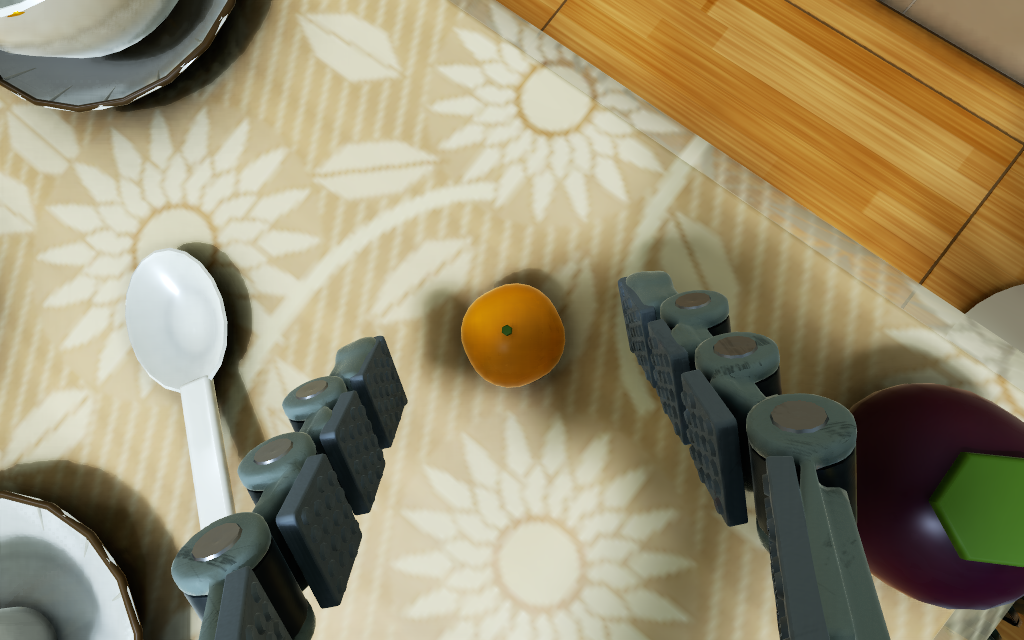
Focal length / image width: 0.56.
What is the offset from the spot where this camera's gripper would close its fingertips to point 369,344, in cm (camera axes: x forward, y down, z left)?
(0.7, -0.6, 3.8)

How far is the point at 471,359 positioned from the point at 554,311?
0.031 m

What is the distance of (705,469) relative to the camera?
0.339 ft

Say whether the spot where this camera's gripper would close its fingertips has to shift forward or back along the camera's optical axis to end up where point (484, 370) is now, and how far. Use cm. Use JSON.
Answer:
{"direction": "forward", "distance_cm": 3.4}

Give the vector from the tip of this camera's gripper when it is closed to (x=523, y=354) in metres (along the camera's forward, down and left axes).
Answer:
(0.029, -0.002, -0.004)

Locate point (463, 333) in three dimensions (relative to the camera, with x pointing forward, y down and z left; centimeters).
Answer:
(18.7, 0.4, 1.6)

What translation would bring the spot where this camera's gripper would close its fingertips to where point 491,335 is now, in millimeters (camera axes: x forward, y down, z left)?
(29, -8, 6)

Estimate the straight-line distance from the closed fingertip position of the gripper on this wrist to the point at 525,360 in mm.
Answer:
30

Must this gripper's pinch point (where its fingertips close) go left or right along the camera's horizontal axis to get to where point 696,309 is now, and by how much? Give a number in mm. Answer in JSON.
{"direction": "right", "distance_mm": 41}

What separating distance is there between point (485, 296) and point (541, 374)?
1.21 inches

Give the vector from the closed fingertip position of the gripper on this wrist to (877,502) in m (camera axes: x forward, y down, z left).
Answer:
(0.000, 0.034, -0.094)

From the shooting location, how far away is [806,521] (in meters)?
0.071

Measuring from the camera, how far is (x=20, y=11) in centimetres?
17.7

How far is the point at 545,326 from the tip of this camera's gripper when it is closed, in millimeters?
34

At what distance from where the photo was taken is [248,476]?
111 mm

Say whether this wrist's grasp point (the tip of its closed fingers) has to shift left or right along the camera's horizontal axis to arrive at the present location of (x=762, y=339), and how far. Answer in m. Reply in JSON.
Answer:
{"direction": "right", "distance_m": 0.048}

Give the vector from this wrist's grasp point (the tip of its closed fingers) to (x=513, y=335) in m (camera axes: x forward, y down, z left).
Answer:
(0.028, -0.008, -0.001)

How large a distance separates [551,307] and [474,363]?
3.0 cm

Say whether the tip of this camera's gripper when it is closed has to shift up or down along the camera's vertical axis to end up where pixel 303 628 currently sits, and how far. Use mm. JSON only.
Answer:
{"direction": "down", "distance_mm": 40}

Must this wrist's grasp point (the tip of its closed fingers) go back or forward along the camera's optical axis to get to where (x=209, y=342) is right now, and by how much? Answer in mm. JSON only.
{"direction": "forward", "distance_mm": 69}
